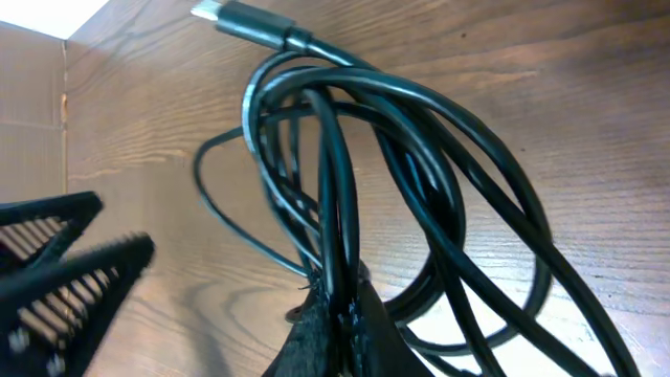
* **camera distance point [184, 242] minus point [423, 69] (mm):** 213
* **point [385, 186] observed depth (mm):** 315
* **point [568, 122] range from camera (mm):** 233
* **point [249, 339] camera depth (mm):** 423
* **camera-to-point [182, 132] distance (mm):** 512
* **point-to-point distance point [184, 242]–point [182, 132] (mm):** 166
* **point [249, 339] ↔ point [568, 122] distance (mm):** 404
